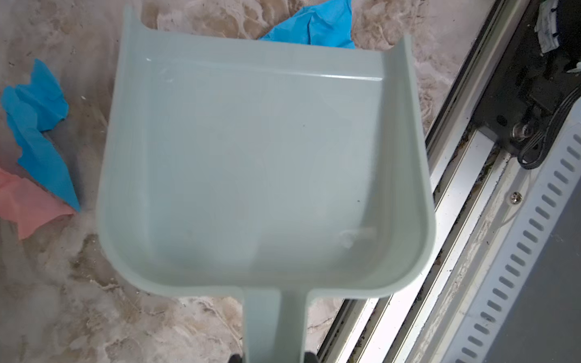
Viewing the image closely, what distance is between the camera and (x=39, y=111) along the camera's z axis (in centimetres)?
16.4

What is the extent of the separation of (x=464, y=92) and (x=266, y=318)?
0.787 ft

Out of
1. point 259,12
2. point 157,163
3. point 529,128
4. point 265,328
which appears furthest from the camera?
point 529,128

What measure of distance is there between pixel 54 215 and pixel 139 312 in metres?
0.083

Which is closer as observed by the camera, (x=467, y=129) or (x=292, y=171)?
(x=292, y=171)

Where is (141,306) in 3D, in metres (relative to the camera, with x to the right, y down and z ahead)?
(-0.109, 0.085, 0.183)

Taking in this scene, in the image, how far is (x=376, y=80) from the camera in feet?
0.470

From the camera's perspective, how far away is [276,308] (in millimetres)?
86

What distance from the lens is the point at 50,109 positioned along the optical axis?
6.54 inches

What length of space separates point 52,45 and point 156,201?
0.490ft

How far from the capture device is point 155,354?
0.184m

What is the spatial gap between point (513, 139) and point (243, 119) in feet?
0.741

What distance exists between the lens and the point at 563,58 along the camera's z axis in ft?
0.793

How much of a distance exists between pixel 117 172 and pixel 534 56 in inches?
12.06

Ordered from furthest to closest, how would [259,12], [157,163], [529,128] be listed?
1. [529,128]
2. [259,12]
3. [157,163]

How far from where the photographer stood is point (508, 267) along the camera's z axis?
0.247 metres

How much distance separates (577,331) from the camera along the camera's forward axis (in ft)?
0.865

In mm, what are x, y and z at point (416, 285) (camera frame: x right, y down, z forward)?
(105, 83, 232)

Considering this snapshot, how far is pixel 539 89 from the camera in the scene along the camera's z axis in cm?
23.9

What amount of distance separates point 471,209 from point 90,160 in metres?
0.299

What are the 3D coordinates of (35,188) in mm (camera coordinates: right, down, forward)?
(-169, 4, 168)

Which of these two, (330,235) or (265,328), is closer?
(265,328)
